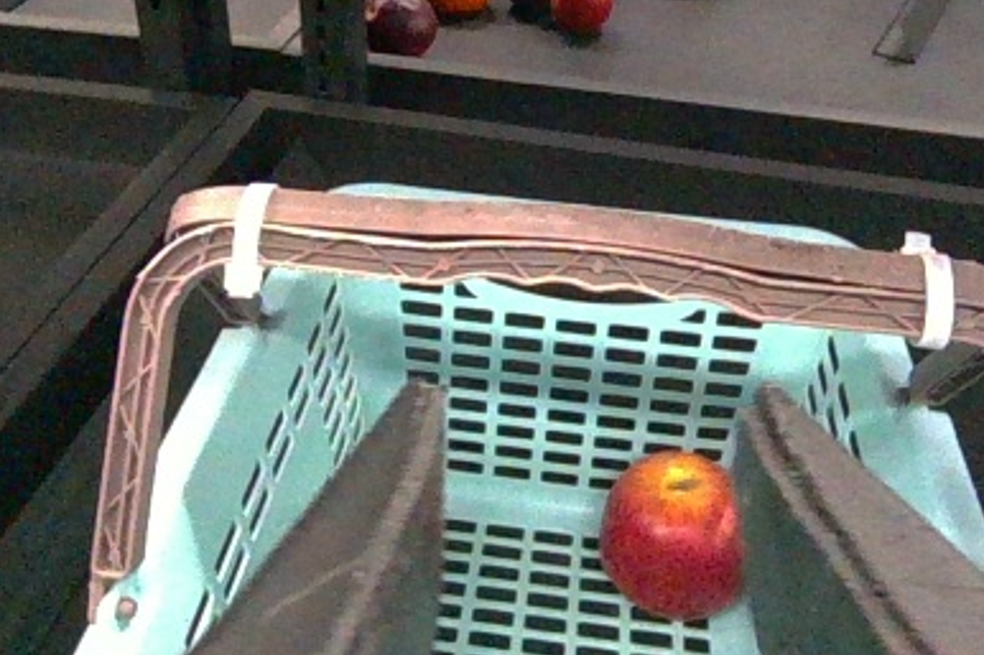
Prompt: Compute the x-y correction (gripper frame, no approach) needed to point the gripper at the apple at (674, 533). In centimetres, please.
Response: right 8.2 cm and down 33.5 cm

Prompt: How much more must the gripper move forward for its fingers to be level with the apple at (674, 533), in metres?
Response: roughly 0.281 m

